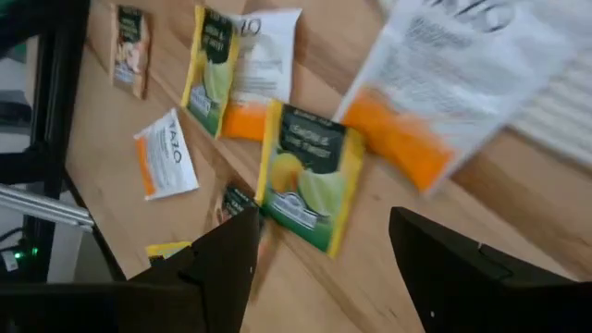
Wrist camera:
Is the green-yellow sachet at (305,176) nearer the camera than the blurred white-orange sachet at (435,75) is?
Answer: no
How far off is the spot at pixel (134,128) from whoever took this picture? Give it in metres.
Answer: approx. 0.291 metres
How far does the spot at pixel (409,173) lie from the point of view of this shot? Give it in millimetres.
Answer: approx. 143 millimetres
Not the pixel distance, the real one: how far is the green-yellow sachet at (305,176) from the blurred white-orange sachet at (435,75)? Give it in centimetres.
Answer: approx. 8.2 centimetres
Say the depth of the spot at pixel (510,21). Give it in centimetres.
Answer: approx. 11.4 centimetres
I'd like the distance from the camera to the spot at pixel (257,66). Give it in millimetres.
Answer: approx. 188 millimetres
